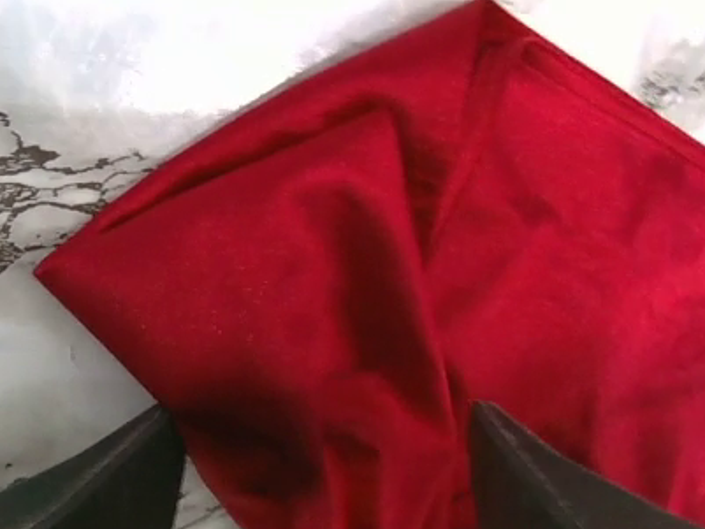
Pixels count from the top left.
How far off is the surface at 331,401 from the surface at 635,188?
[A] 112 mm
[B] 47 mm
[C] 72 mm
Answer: A
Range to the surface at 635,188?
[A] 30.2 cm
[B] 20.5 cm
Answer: B
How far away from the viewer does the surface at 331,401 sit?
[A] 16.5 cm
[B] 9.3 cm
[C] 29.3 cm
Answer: A
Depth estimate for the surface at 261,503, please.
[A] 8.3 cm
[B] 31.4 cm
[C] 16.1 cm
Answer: C
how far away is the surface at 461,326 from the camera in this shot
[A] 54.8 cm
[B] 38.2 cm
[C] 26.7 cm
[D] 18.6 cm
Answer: D
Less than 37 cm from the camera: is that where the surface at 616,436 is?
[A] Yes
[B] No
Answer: A
